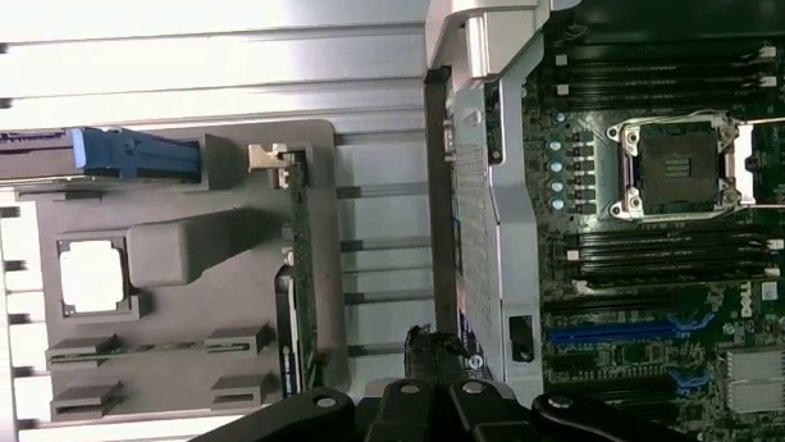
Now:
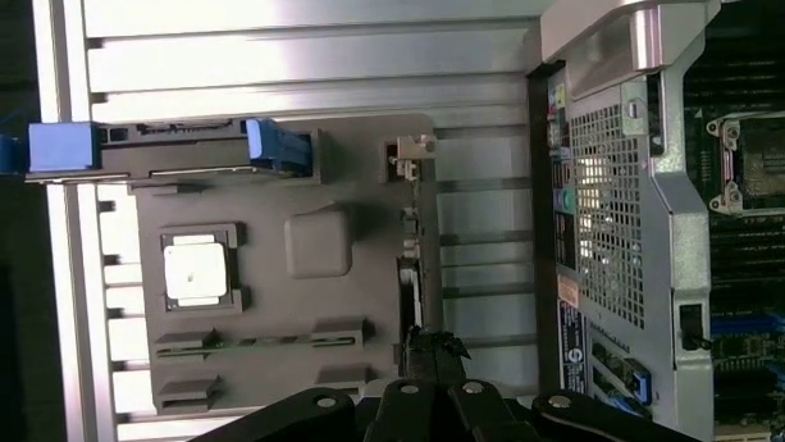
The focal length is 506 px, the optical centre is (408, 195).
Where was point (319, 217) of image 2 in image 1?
[160, 225]
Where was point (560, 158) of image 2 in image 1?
[453, 163]
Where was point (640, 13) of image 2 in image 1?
[472, 21]
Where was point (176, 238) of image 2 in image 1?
[72, 244]
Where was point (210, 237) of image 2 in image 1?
[107, 243]
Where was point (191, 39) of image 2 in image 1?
[93, 45]
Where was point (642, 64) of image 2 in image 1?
[475, 72]
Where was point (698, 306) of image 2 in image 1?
[528, 318]
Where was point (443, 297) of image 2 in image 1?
[345, 303]
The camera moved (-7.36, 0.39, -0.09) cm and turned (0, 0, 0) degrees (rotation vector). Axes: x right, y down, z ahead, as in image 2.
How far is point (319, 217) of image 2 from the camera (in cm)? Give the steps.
Match in image 1: (160, 225)
Lens distortion: small
Corrected for the turn = (160, 225) rotated by (0, 0, 0) degrees = (160, 225)
Disparity in x = 160 - 319 = -159 px
Pixels from centre = 160 - 408 = -248 px
Depth = (focal length * move right - pixels from centre * move ahead) / disparity = (506 * (-7.36) - (-248) * (-0.09)) / (-159) = (-3724.16 - 22.32) / (-159) = -3746.48 / (-159) = 23.6 cm
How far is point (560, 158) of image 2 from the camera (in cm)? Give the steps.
Match in image 1: (453, 163)
Lens distortion: small
Corrected for the turn = (453, 163) rotated by (0, 0, 0) degrees = (453, 163)
Disparity in x = 453 - 560 = -107 px
Pixels from centre = 453 - 408 = 45 px
Depth = (focal length * move right - pixels from centre * move ahead) / disparity = (506 * (-7.36) - 45 * (-0.09)) / (-107) = (-3724.16 - (-4.05)) / (-107) = -3720.11 / (-107) = 34.8 cm
